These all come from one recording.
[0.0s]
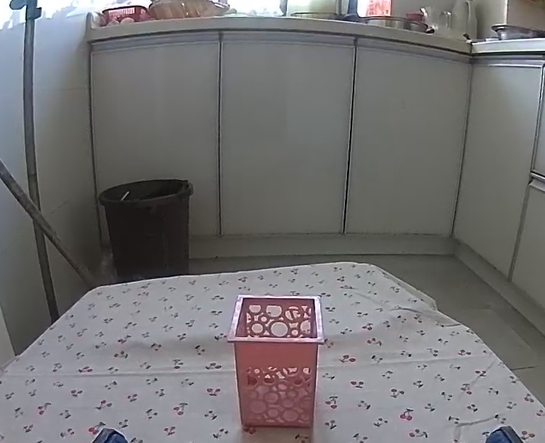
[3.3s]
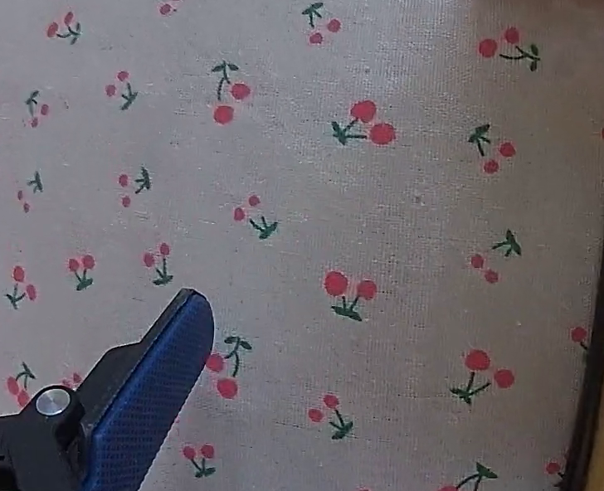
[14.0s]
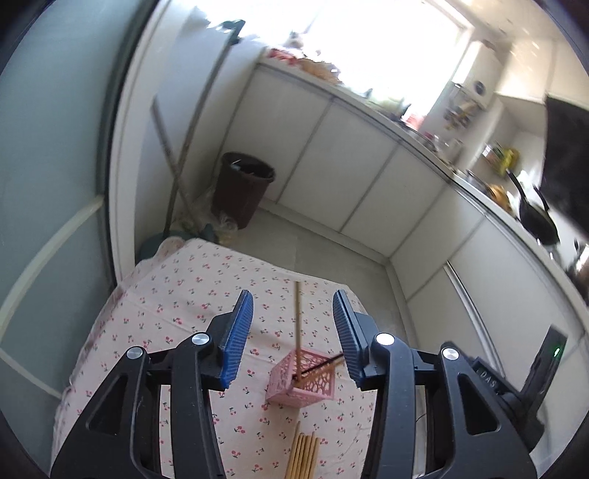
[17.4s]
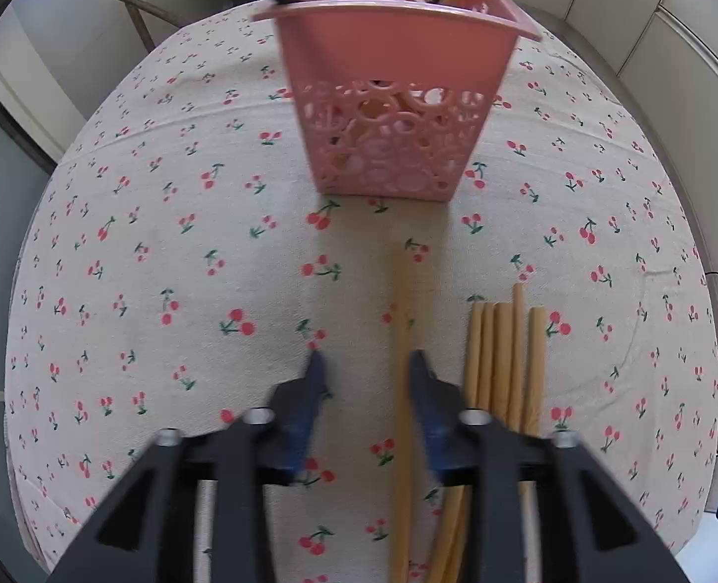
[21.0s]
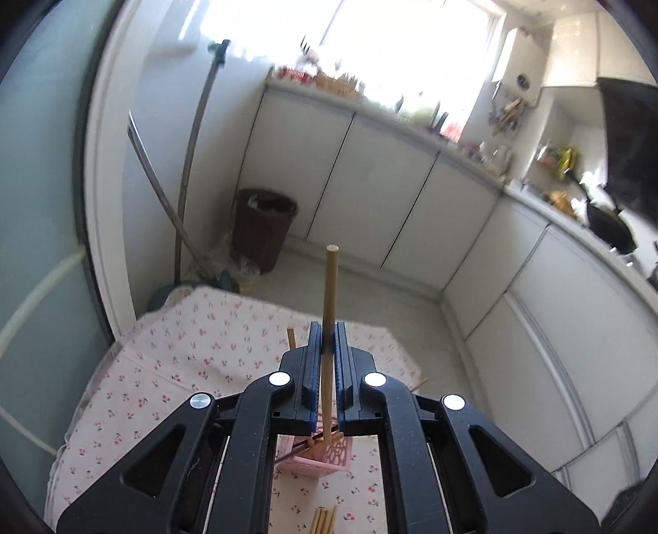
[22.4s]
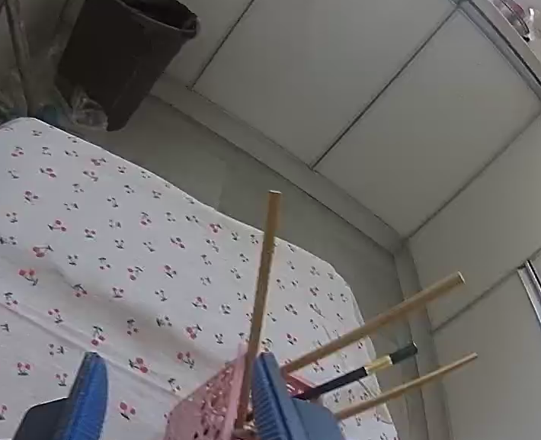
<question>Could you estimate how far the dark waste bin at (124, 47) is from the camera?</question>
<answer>approx. 84.7 centimetres</answer>
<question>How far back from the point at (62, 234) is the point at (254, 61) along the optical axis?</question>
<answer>approx. 76.0 centimetres</answer>
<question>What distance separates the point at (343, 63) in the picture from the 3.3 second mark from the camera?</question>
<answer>approx. 13.7 centimetres</answer>
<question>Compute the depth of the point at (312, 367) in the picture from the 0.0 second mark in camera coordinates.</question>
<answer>approx. 34.8 centimetres</answer>
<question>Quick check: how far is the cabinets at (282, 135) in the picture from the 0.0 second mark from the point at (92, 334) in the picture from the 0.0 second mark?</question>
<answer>approx. 94.4 centimetres</answer>
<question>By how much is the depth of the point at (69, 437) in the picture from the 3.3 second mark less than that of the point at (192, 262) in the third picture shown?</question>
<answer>39.8 centimetres</answer>
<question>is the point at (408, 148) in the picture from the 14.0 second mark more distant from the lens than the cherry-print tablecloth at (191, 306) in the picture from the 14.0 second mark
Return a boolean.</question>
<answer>true</answer>
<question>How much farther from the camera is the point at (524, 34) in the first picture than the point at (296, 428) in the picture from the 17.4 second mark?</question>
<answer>106.3 centimetres</answer>
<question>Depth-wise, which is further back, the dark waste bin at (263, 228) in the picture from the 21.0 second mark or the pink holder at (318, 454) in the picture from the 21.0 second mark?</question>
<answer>the dark waste bin</answer>
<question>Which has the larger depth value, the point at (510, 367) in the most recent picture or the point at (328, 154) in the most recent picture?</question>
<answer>the point at (328, 154) in the most recent picture</answer>
